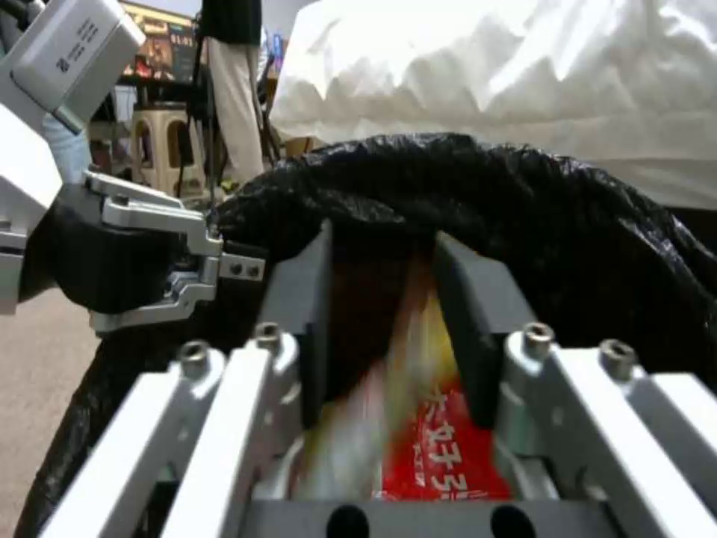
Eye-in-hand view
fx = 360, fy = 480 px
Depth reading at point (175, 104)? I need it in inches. 82 inches.
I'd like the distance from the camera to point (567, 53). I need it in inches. 16 inches.
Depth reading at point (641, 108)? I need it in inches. 15 inches.
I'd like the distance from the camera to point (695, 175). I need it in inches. 15 inches.
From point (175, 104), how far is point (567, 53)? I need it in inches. 86 inches.
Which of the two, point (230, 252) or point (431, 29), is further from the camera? Point (431, 29).
